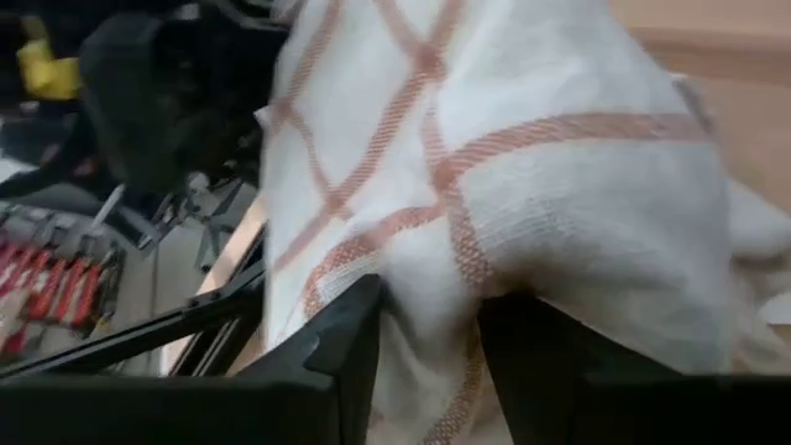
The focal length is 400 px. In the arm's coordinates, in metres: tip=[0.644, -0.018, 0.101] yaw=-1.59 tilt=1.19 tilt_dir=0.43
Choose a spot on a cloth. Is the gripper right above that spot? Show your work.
Cloth: at (492, 165)
Spot straight below the gripper: (431, 290)
Offset right in the image ≈ 0.035 m
Offset up in the image ≈ 0.011 m
Image right, in the arm's axes = (cos(yaw), sin(yaw)) = (cos(-1.59), sin(-1.59)) = (-0.019, -1.000)
Image up, in the arm's axes = (-sin(yaw), cos(yaw)) = (1.000, -0.019)
Move = offset right × image right + offset up × image up = 0.035 × (-0.019, -1.000) + 0.011 × (1.000, -0.019) = (0.010, -0.035) m
Target = tip + move = (0.644, -0.018) + (0.010, -0.035) = (0.654, -0.053) m
Length of the move = √(0.010² + (-0.035)²) = 0.036 m
Lined up (within 0.02 m)? 0.036 ≥ 0.02, so no
